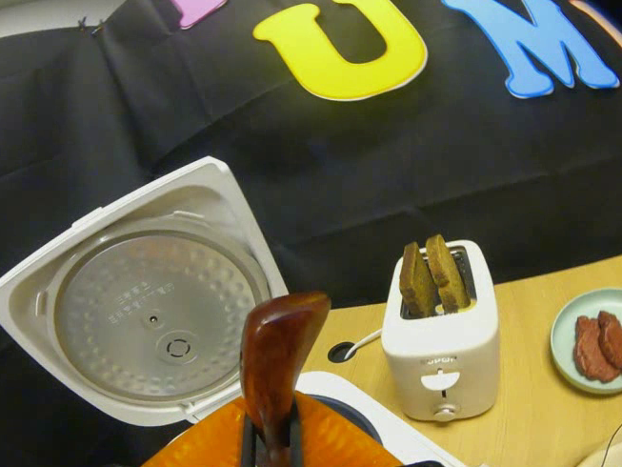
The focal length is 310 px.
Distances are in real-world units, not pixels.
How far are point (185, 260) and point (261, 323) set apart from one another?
15.2cm

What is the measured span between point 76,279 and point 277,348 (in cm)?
18.2

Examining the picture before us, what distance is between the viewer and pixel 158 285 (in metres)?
0.21

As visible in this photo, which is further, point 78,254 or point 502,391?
point 502,391

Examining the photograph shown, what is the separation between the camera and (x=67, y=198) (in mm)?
708

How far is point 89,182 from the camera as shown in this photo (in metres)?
0.76

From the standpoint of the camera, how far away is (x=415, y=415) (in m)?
0.31

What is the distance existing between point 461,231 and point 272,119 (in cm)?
48.9

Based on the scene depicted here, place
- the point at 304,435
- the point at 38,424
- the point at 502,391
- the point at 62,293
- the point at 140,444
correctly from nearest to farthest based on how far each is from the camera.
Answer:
the point at 304,435
the point at 62,293
the point at 502,391
the point at 38,424
the point at 140,444

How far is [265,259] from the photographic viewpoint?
247 millimetres

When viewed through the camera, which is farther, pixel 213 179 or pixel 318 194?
pixel 318 194

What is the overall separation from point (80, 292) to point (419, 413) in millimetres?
390

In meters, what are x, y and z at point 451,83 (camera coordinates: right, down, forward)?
(0.281, -0.332, 0.480)

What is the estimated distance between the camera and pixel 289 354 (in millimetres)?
90

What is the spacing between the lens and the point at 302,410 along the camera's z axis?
0.11 m

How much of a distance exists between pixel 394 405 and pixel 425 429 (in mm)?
66

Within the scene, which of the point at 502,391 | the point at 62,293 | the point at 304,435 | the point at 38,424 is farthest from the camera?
the point at 38,424

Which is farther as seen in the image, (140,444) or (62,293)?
(140,444)

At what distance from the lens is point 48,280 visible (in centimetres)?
15.9

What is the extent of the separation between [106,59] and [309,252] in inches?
39.07

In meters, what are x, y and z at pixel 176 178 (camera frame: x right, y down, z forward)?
(-0.092, -0.045, 0.196)

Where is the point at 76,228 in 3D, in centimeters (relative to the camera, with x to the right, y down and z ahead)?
(-16.1, -0.9, 16.8)

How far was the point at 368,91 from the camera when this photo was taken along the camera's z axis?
0.54 metres
